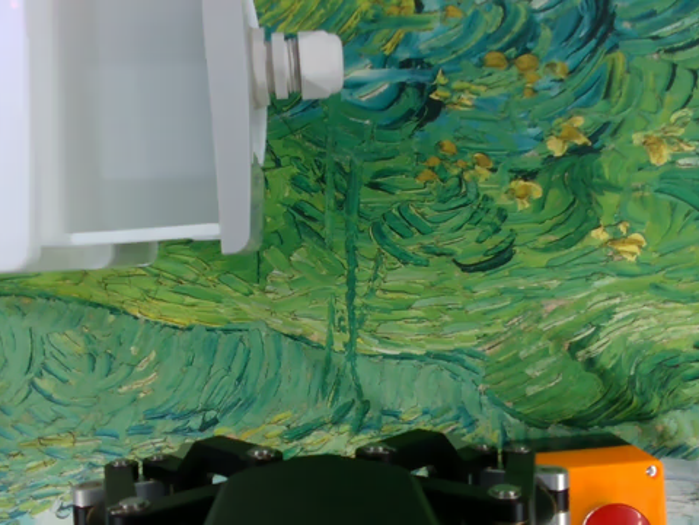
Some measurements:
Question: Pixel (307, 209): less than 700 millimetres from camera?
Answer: yes

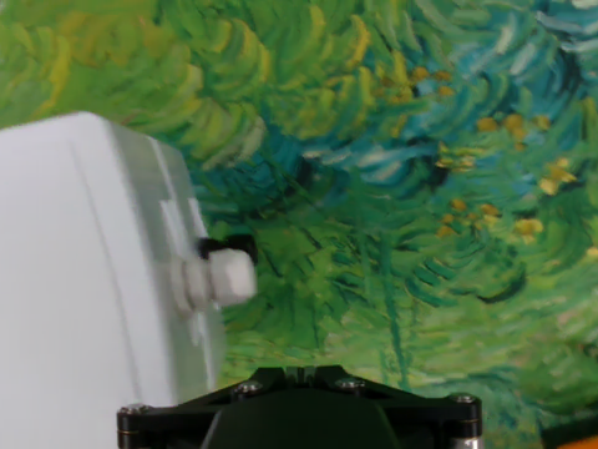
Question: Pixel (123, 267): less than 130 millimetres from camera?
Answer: no

